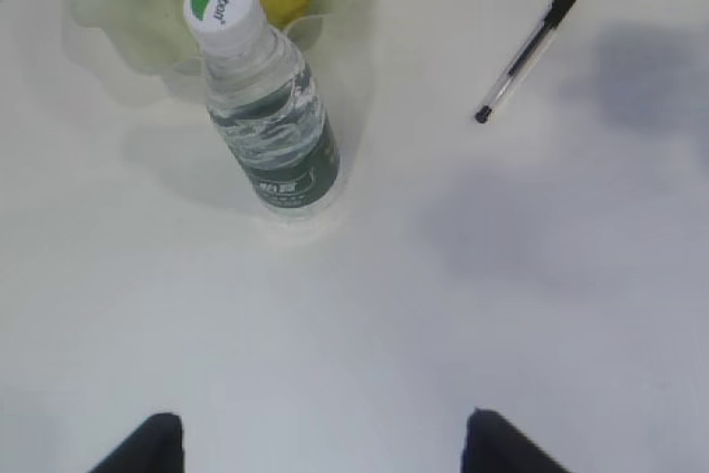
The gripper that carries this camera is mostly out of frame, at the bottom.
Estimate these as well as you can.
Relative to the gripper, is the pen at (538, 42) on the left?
nope
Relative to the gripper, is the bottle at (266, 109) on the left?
yep
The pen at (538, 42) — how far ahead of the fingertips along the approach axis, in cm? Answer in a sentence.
The approach-axis offset between the TCP and the pen at (538, 42) is 36.5 centimetres.
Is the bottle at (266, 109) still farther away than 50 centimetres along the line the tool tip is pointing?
nope
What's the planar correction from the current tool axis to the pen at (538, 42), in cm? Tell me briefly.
Move 14.9 centimetres to the right and 7.4 centimetres up.
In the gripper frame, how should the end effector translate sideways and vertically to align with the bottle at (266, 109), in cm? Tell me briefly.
You'd move 2.5 centimetres to the left and 4.4 centimetres up.
